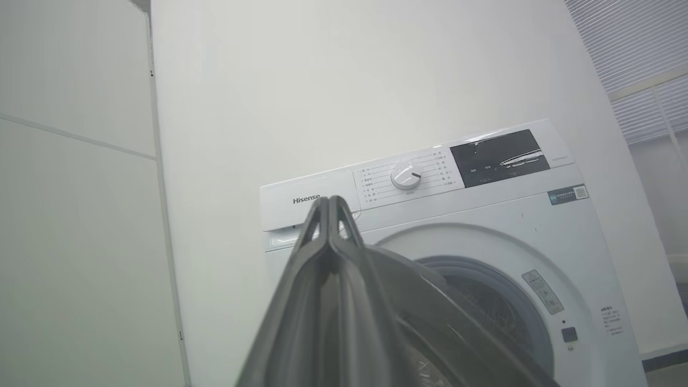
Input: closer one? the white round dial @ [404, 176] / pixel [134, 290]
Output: the white round dial @ [404, 176]
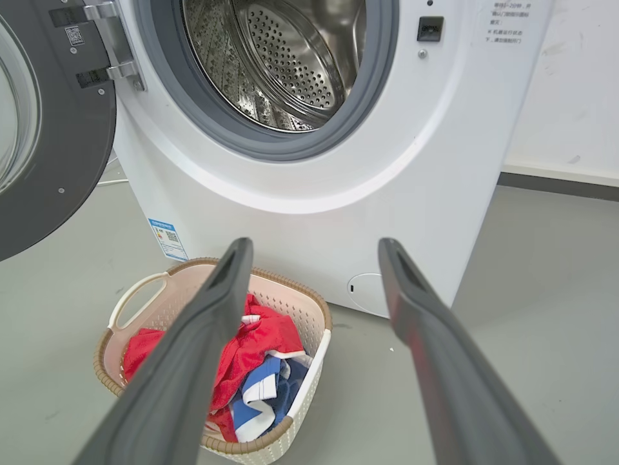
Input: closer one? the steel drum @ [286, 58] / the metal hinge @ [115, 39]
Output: the metal hinge
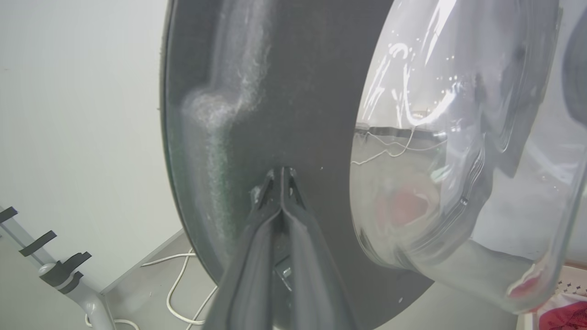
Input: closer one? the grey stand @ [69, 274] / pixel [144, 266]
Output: the grey stand @ [69, 274]
